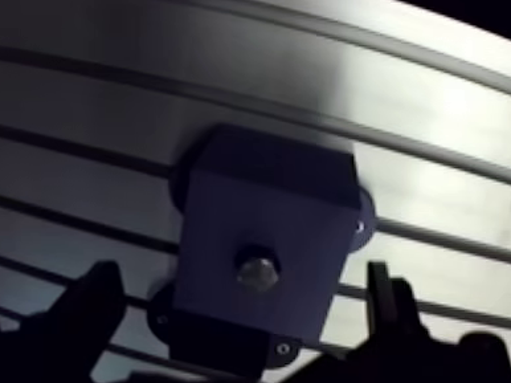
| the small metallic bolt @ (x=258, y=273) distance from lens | 21.9 cm |
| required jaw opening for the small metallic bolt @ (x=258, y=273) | 1.7 cm |
